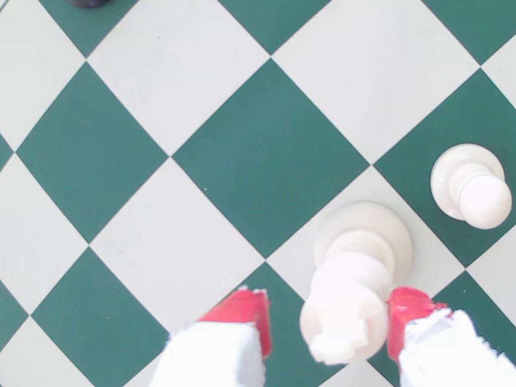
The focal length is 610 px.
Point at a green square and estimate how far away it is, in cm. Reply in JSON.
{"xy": [267, 159], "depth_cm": 15.4}
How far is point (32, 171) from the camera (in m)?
0.16
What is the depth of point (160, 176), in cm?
15.7
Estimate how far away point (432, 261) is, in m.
0.16
